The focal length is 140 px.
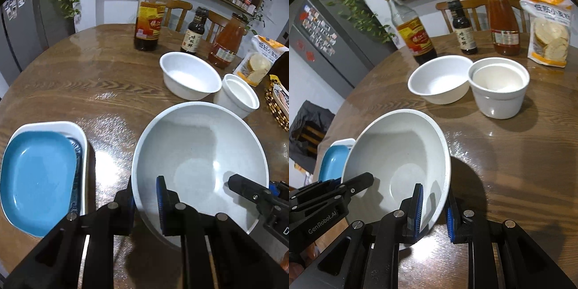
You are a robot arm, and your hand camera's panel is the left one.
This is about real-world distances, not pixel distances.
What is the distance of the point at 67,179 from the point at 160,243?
0.445 feet

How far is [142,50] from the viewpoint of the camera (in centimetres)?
29.3

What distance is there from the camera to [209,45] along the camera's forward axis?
398 mm

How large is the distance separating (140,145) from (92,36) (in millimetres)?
448

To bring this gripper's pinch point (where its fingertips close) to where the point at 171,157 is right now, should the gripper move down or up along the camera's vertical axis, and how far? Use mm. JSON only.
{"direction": "up", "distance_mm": 22}

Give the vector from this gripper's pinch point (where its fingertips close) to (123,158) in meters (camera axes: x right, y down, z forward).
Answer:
(-0.032, -0.018, 0.045)

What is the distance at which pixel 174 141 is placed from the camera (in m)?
0.140

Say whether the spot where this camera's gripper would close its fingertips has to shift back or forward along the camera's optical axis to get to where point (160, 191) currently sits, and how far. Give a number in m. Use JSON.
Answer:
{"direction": "back", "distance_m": 0.037}

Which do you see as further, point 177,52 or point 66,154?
point 177,52

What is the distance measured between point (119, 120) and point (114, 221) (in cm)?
15.3

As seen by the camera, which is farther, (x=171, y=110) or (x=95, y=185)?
(x=95, y=185)

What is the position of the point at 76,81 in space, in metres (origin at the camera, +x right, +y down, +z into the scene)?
(-0.136, -0.123, 0.225)

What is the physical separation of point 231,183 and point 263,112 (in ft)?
1.051

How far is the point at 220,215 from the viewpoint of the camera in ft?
0.206

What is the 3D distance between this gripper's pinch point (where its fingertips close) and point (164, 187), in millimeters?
35

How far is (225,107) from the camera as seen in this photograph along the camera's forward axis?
0.201m

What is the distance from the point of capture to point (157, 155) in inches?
5.12

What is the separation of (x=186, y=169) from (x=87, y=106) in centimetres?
17.6

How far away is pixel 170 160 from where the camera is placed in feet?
0.467

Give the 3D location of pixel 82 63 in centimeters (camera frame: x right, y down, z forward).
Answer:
(-14.5, -18.6, 25.2)

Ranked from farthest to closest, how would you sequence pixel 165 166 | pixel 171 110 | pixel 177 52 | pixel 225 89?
pixel 177 52 → pixel 225 89 → pixel 165 166 → pixel 171 110

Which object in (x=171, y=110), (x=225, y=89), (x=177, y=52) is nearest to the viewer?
(x=171, y=110)

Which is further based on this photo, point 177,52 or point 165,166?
point 177,52

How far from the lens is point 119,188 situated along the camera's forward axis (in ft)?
0.522

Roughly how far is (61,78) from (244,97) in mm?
384

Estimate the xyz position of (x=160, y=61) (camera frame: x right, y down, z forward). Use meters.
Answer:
(0.026, -0.139, 0.196)

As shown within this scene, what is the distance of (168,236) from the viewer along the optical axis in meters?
0.065
